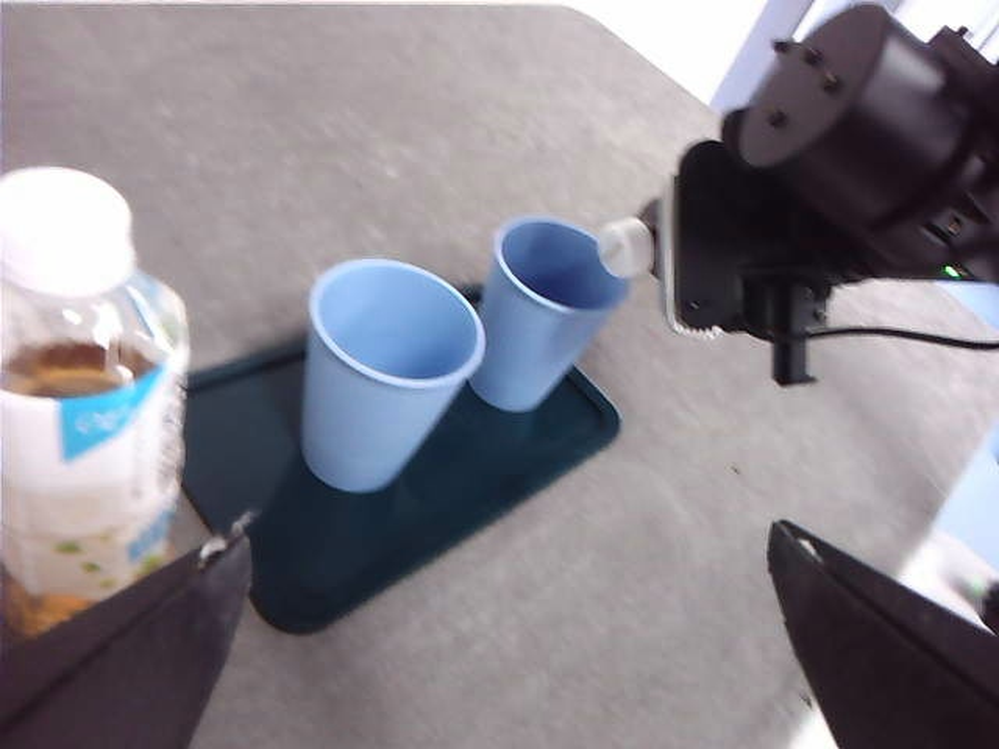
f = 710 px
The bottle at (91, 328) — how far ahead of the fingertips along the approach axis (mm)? Depth-wise, along the approach, the bottle at (91, 328) lies in front of the fingers by 76 mm.
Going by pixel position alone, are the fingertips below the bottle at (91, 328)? Yes.
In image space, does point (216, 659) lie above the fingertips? No.
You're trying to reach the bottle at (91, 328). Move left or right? With respect to the fingers, the bottle at (91, 328) is located on the left.
